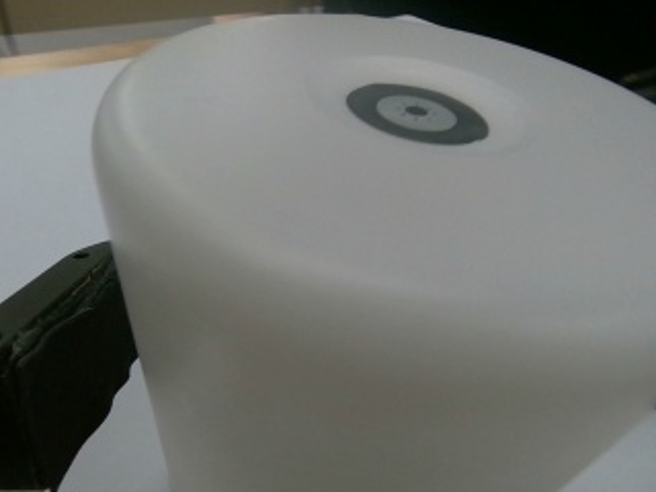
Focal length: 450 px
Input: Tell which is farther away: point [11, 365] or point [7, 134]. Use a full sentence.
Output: Of point [11, 365] and point [7, 134], the more remote from the camera is point [7, 134].
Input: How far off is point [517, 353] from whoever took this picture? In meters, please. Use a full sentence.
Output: The camera sees point [517, 353] at a depth of 0.053 meters.
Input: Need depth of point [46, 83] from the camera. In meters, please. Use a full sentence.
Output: The distance between the lens and point [46, 83] is 0.320 meters.
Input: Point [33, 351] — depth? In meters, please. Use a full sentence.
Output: The range from the camera to point [33, 351] is 0.063 meters.
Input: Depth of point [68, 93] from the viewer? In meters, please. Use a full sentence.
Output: Looking through the camera, point [68, 93] is about 0.311 meters away.
